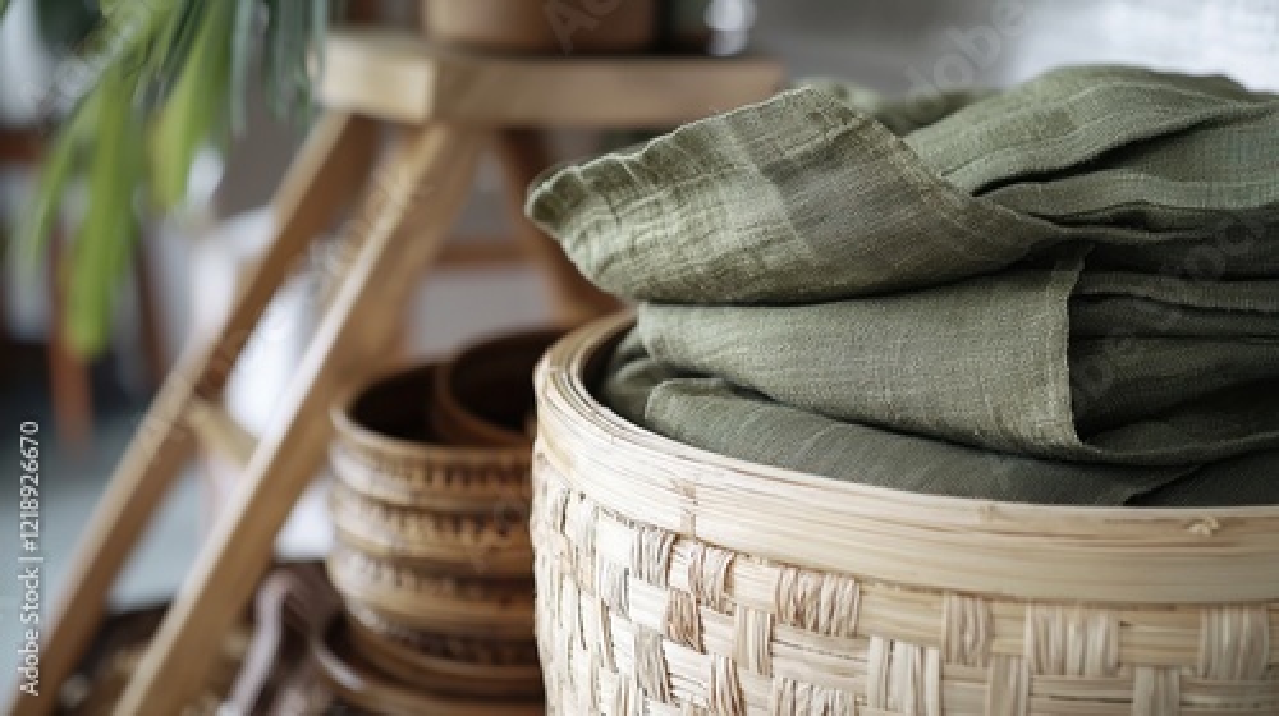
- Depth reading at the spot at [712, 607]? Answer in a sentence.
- The distance from the camera to the spot at [712, 607] is 127 cm.
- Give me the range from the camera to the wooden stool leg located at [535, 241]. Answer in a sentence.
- In camera coordinates, the wooden stool leg located at [535, 241] has a depth of 217 cm.
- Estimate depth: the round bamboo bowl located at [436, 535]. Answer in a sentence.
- The z-distance from the camera to the round bamboo bowl located at [436, 535] is 170 cm.
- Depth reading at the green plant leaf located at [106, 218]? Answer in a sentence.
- As far as I can tell, the green plant leaf located at [106, 218] is 207 cm from the camera.
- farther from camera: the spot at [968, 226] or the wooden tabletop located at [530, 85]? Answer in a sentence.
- Comparing how far the spot at [968, 226] and the wooden tabletop located at [530, 85] are from the camera, the farther is the wooden tabletop located at [530, 85].
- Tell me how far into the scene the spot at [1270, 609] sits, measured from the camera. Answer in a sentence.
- In this image, the depth of the spot at [1270, 609] is roughly 121 cm.
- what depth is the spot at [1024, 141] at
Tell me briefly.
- The spot at [1024, 141] sits 134 cm from the camera.
